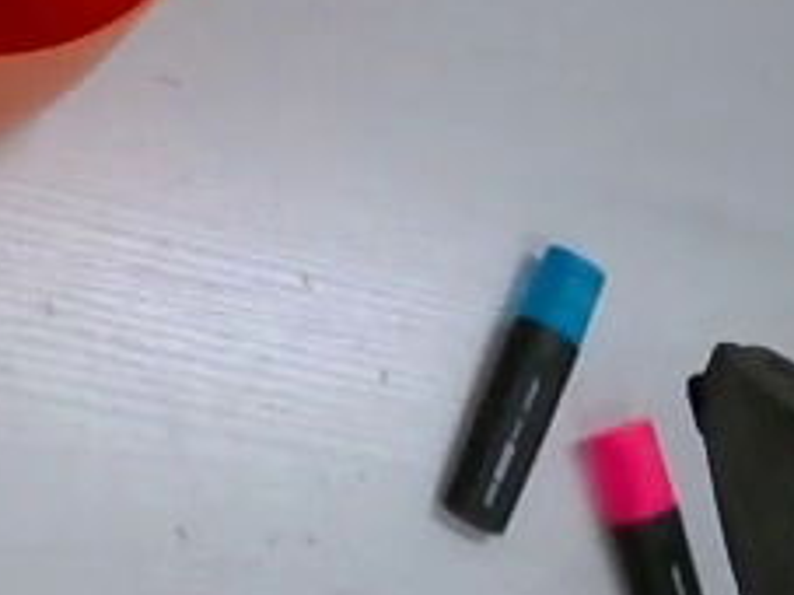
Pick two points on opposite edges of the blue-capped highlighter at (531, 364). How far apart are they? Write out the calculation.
Physical span ≈ 10.7 cm
Edge pixels: (469, 527), (575, 253)
Span in pixels = sqrt((575 - 469)^2 + (527 - 253)^2) = 294 px
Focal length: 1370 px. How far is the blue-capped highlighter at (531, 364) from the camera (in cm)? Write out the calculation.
Distance = focal length * physical span / span in pixels = 1370 * 10.7 / 294 = 49.9 cm
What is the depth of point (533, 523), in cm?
47.7
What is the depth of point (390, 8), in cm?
50.6
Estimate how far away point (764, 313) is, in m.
0.55
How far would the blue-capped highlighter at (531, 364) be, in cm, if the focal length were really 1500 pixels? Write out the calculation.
Distance = focal length * physical span / span in pixels = 1500 * 10.7 / 294 = 54.6 cm
